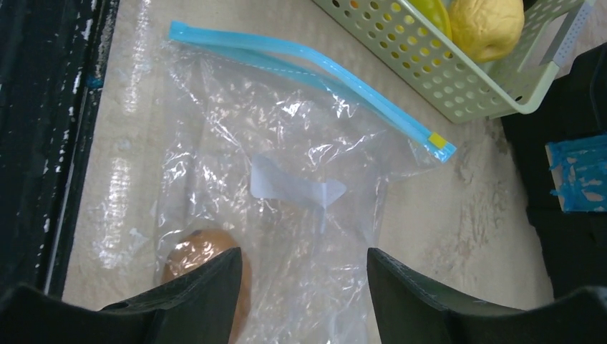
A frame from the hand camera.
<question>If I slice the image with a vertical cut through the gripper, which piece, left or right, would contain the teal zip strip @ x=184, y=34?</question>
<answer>Left</answer>
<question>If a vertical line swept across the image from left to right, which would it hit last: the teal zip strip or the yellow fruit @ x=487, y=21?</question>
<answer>The yellow fruit</answer>
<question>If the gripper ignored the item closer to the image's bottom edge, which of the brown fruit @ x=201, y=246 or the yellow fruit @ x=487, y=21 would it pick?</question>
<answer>The yellow fruit</answer>
